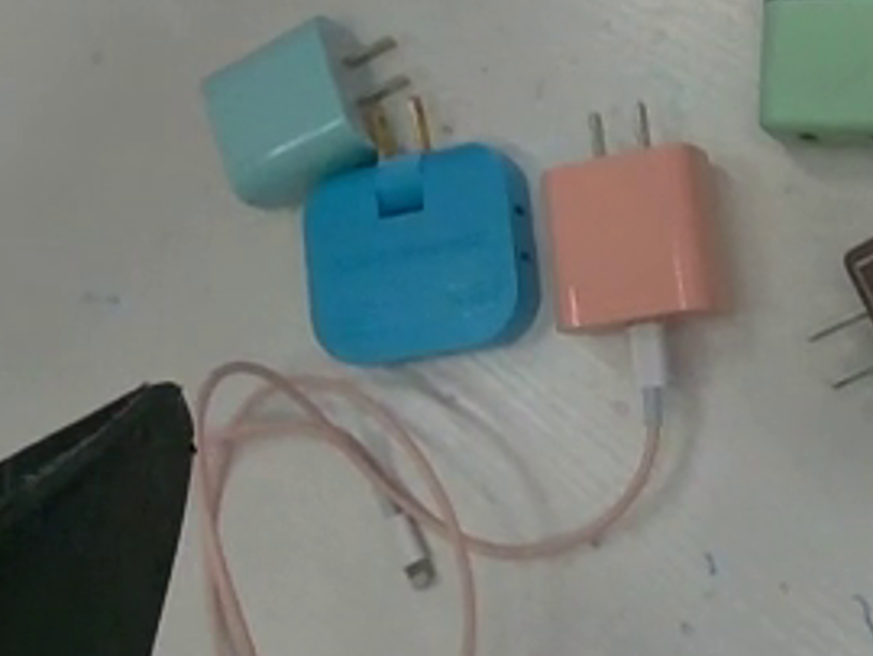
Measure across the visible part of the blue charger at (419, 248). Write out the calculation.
True size ≈ 5.5 cm
Edges: (404, 158), (436, 352)
Size in pixels = sqrt((436 - 404)^2 + (352 - 158)^2) = 197 px
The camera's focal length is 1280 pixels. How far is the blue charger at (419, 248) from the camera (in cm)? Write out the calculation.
Distance = focal length * true size / size in pixels = 1280 * 5.5 / 197 = 35.7 cm
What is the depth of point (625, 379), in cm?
33.8
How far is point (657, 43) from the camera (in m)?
0.344
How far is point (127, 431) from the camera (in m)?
0.130
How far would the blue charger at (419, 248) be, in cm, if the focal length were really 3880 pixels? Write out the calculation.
Distance = focal length * true size / size in pixels = 3880 * 5.5 / 197 = 108.3 cm
